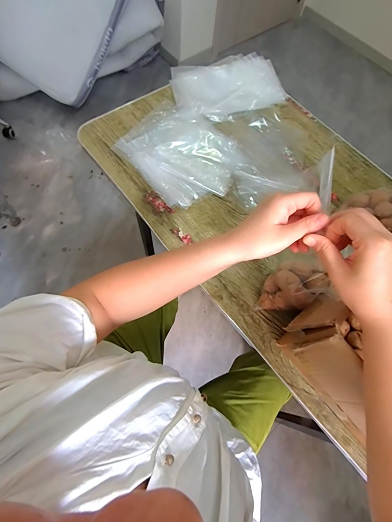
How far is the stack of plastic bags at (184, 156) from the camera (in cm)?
62.5
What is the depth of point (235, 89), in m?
0.703
